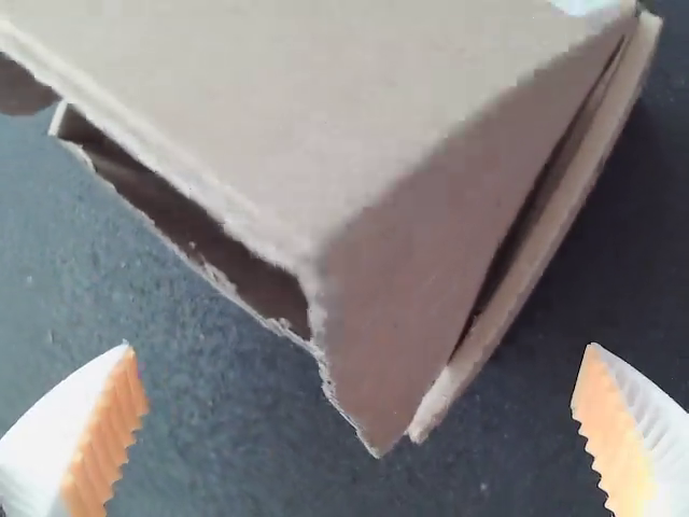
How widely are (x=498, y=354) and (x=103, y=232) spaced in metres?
0.224

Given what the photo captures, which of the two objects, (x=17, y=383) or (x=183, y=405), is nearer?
(x=183, y=405)

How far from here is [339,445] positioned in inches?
10.19

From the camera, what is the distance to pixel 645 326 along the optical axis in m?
0.204

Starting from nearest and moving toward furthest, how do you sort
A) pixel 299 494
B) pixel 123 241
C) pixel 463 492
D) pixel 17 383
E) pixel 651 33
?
pixel 651 33, pixel 463 492, pixel 299 494, pixel 123 241, pixel 17 383

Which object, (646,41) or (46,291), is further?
(46,291)

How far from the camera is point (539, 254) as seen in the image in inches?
5.28

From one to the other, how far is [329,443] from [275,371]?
4.2cm

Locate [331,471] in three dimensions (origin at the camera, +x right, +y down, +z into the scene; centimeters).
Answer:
(-1.0, 9.2, 26.1)

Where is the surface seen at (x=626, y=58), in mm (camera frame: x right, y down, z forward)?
(66, -52, 120)

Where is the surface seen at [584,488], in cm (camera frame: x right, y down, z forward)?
(9.7, 9.1, 21.5)

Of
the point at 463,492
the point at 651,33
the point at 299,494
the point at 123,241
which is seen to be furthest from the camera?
the point at 123,241

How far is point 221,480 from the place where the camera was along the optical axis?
28.9cm

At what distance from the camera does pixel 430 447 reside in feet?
0.794

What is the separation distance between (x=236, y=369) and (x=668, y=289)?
19.9 cm

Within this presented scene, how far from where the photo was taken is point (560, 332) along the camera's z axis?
21.8cm

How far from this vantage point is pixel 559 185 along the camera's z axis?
13.0cm

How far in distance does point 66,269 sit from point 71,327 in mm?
36

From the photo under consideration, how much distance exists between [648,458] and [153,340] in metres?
0.263

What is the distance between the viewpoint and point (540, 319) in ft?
0.725

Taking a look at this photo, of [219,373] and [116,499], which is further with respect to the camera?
[116,499]

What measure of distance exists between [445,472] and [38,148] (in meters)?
0.318

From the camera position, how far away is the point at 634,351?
0.676ft
